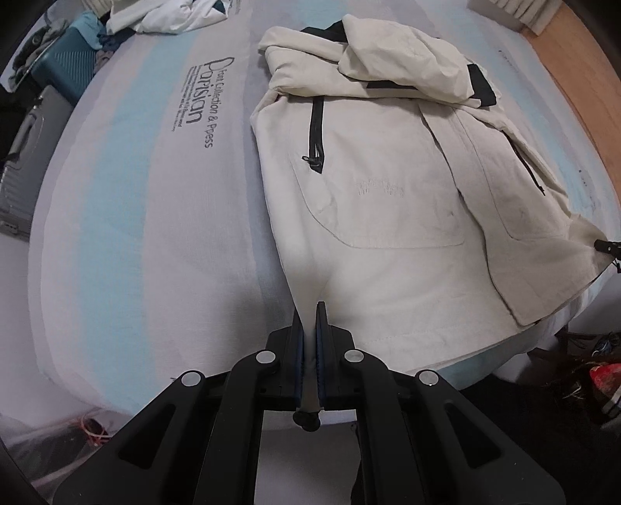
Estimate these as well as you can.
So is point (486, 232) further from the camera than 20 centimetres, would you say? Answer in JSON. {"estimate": true}
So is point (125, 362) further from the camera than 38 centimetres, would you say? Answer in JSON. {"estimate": false}
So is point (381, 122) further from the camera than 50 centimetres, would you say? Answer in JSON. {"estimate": false}
